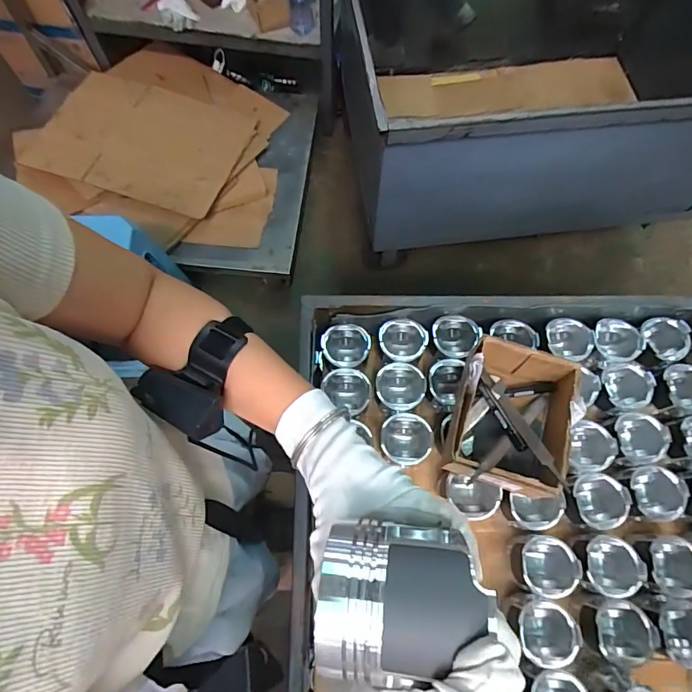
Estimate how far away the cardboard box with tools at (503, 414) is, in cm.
69.2
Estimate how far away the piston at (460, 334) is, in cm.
81.9
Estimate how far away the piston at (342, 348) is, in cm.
81.4
